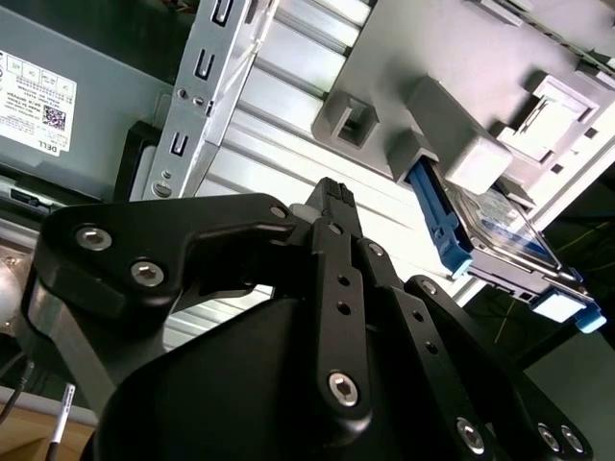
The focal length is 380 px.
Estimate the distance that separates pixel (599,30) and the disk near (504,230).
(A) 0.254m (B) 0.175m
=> (B)
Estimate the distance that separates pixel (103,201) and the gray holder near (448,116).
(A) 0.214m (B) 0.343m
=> (A)
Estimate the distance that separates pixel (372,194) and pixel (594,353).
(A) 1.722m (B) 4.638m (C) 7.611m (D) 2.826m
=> (A)
